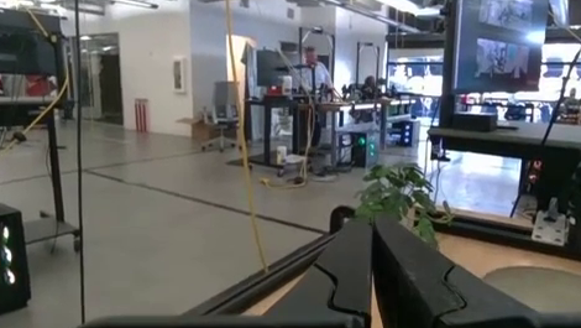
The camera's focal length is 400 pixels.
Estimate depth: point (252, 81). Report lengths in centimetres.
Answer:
483.9 centimetres or so.
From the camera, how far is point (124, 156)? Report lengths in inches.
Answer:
201.7 inches or so.
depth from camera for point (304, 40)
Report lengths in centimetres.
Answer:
It's about 517.3 centimetres away.
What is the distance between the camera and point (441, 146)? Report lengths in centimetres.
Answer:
Depth: 119.2 centimetres.
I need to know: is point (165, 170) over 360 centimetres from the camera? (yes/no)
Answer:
yes
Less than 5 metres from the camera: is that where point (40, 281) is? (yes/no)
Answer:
yes
